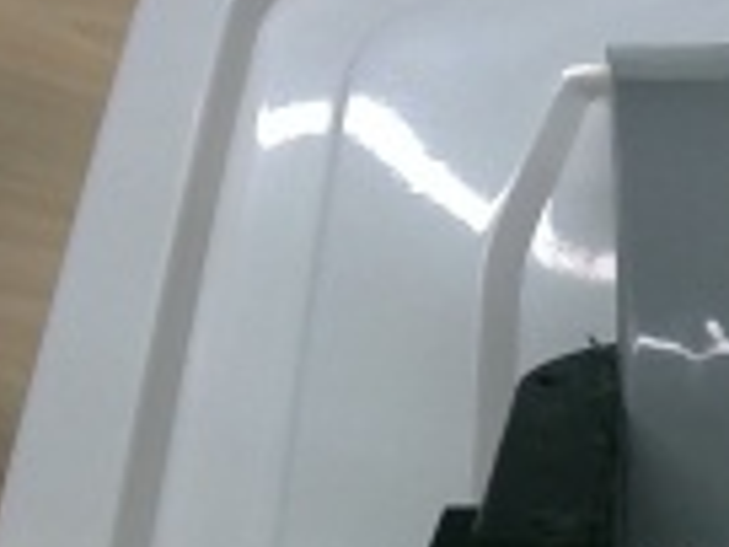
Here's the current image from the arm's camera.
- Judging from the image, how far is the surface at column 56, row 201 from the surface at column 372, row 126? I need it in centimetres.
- Looks like 17.6 centimetres.
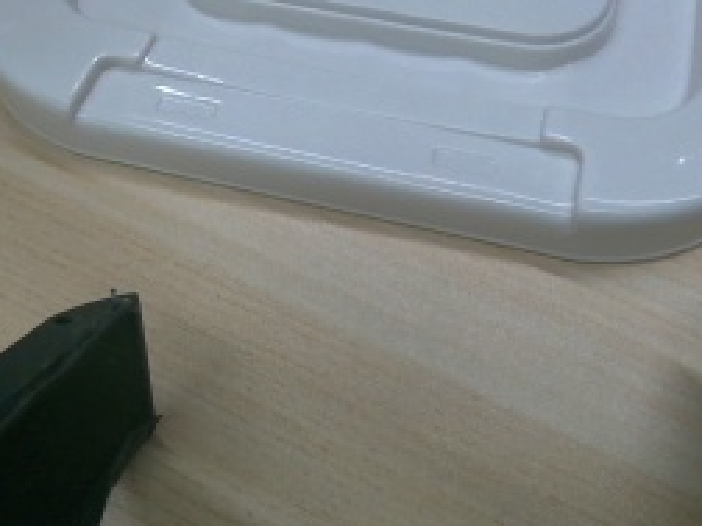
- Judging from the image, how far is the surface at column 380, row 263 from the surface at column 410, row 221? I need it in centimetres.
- Looks like 1.0 centimetres.
